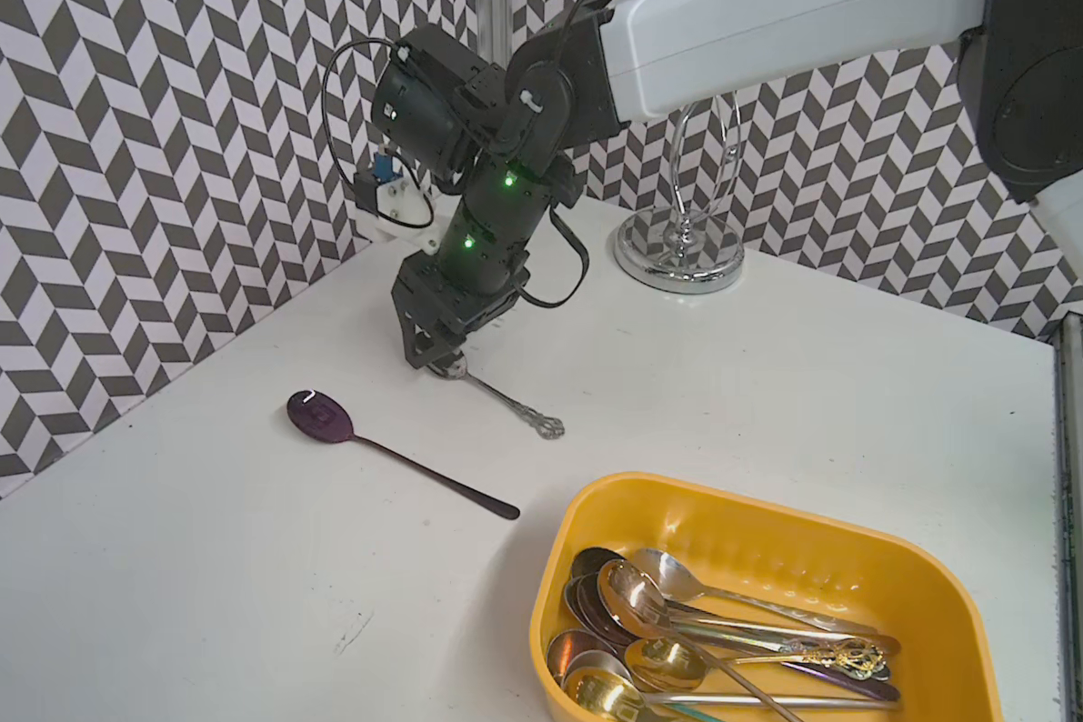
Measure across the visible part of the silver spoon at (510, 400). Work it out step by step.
True span: about 12.3 cm
Endpoints: (447, 364), (564, 431)
Span in the image = sqrt((564 - 447)^2 + (431 - 364)^2) = 135 px
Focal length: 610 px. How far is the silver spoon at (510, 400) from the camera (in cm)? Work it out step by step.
Depth = focal length * true span / span in the image = 610 * 12.3 / 135 = 55.6 cm
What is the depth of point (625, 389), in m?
0.547
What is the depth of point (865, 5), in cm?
29.5
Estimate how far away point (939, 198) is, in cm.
65.3
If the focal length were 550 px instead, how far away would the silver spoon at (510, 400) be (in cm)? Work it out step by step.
Depth = focal length * true span / span in the image = 550 * 12.3 / 135 = 50.1 cm
